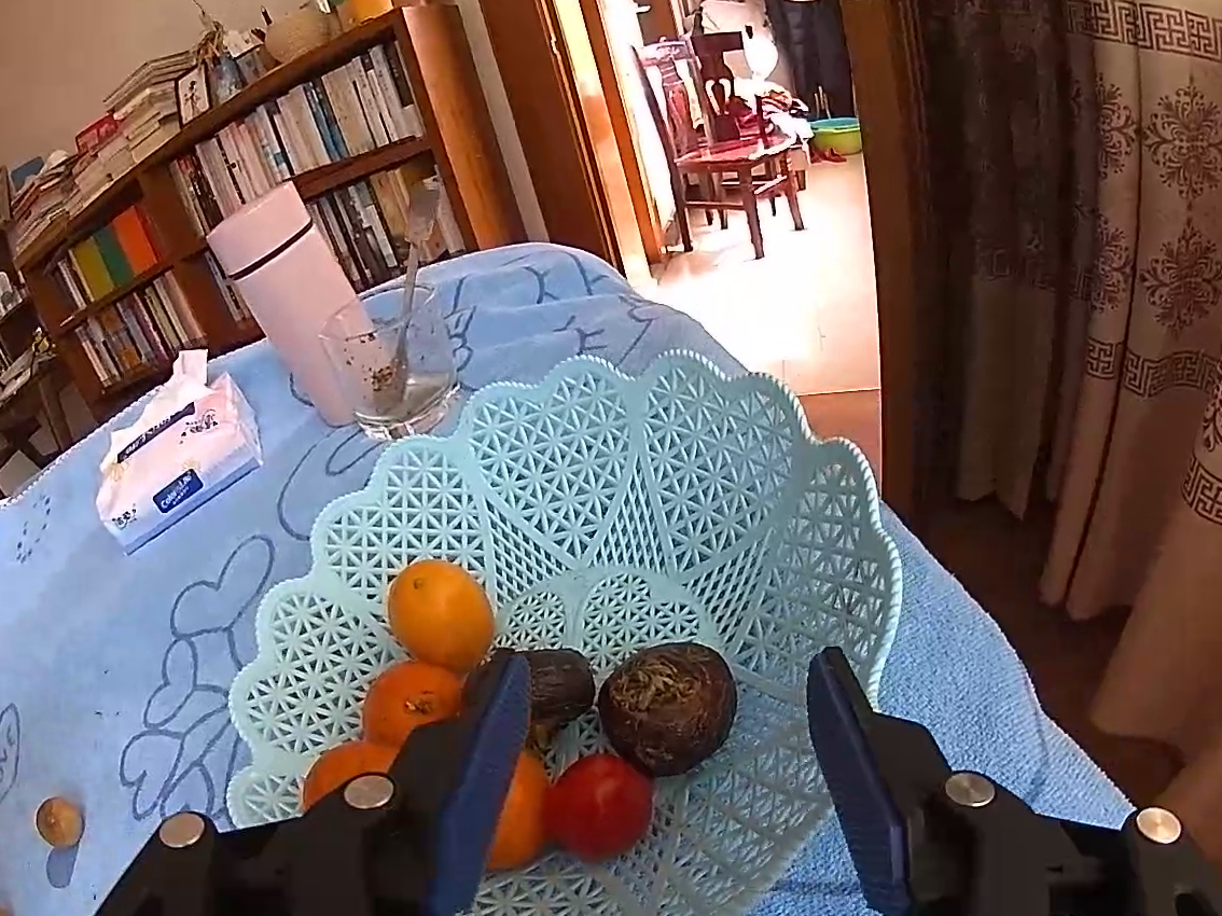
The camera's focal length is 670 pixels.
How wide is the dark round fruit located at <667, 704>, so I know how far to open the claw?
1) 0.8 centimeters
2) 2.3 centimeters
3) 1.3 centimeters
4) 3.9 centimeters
4) 3.9 centimeters
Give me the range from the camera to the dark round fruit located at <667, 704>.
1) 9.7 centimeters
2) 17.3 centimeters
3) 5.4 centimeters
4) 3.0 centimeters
2) 17.3 centimeters
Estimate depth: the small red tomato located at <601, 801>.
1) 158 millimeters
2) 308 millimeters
1) 158 millimeters
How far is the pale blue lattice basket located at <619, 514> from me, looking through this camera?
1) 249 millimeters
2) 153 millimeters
1) 249 millimeters
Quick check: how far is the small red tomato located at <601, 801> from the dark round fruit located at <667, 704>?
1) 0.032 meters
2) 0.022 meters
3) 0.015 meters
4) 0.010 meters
1) 0.032 meters
